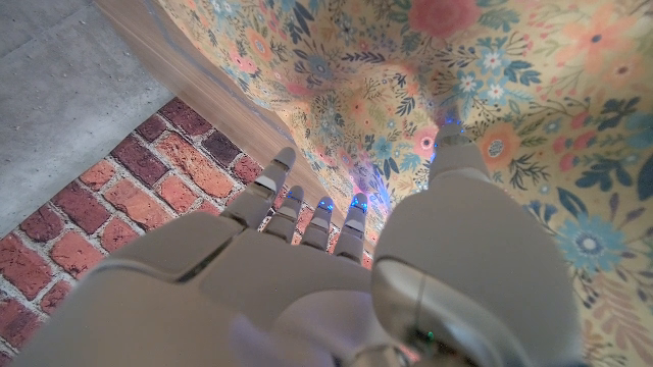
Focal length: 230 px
### Which sits closer to the camera, the surface at (x=150, y=177) or the surface at (x=506, y=164), in this frame?
The surface at (x=506, y=164).

### Work out how far the surface at (x=102, y=161) is from the surface at (x=168, y=44).
~33.9 cm.

### Is the surface at (x=168, y=44) nearer the camera than the surface at (x=102, y=161), or is it the reverse?
The surface at (x=168, y=44).

### Under 20 cm from the camera, the surface at (x=457, y=101)? True or false?
True.

### How far is the surface at (x=494, y=48) away from the surface at (x=506, y=164)?
~4.8 cm.

